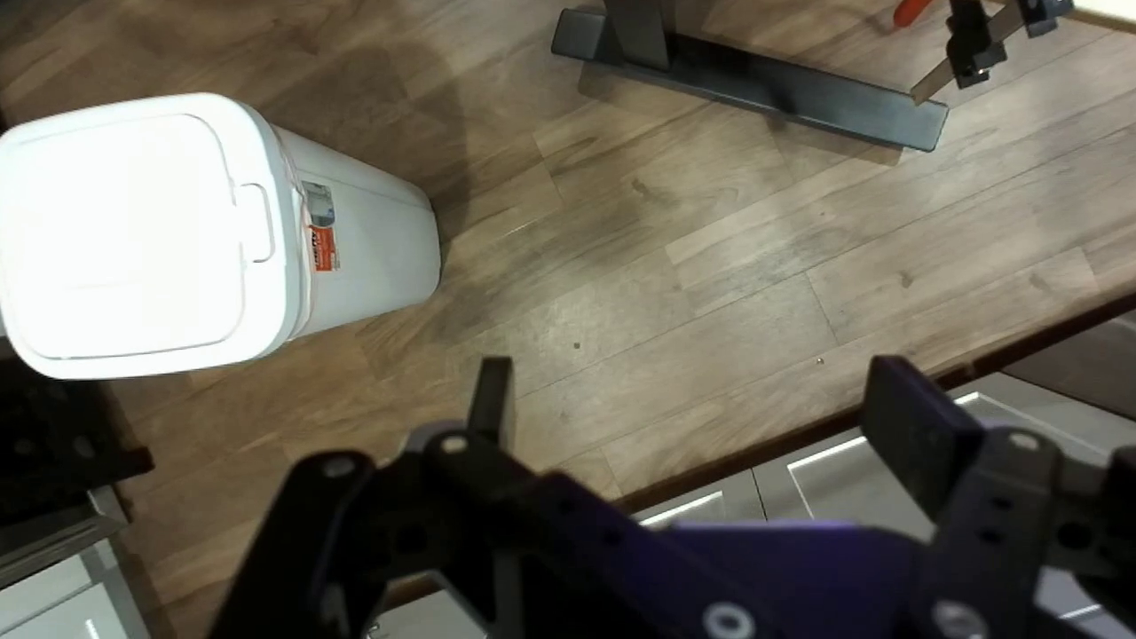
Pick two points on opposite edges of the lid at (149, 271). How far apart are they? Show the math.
Real span ≈ 32.0 cm
Edge pixels: (136, 101), (157, 373)
Span in the image = √((157 − 136)² + (373 − 101)²) = 273 px
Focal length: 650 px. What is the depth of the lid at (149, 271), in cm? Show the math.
Depth = focal length × real span ÷ span in the image = 650 × 32.0 ÷ 273 = 76.2 cm
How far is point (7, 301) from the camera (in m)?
0.805
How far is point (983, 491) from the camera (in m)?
0.096
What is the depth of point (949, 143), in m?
1.112
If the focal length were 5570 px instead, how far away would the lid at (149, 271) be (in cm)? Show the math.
Depth = focal length × real span ÷ span in the image = 5570 × 32.0 ÷ 273 = 652.9 cm
